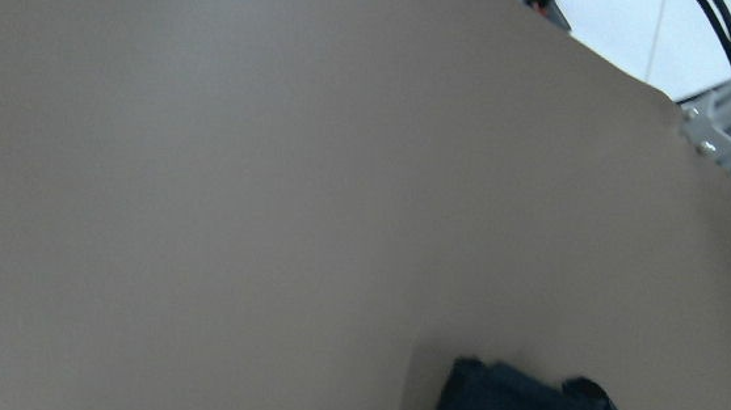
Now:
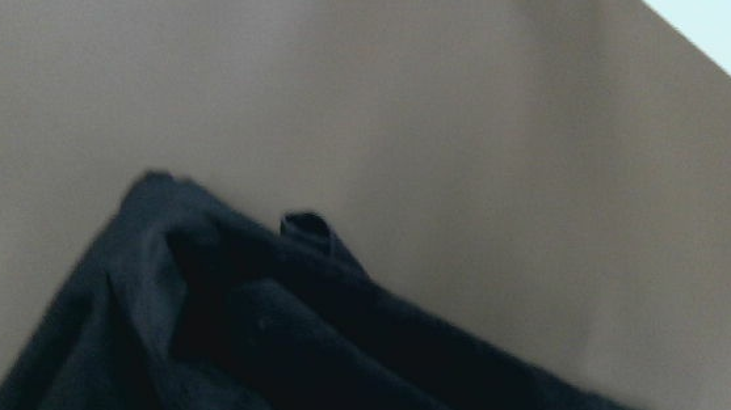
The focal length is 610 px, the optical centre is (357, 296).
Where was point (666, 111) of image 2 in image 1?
out of view
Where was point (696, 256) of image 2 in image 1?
out of view
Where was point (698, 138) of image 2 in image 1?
out of view
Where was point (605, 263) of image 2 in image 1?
out of view
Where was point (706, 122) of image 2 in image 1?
out of view
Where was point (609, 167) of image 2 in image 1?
out of view
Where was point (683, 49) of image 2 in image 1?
out of view
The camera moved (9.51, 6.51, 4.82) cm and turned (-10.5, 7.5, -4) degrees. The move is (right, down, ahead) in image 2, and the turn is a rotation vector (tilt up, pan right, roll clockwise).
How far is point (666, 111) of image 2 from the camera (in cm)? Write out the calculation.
In image 1: out of view, so can't triangulate
Depth by eye ≈ 43.0 cm
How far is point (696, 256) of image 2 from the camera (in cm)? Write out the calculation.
In image 1: out of view, so can't triangulate
Depth by eye ≈ 40.0 cm
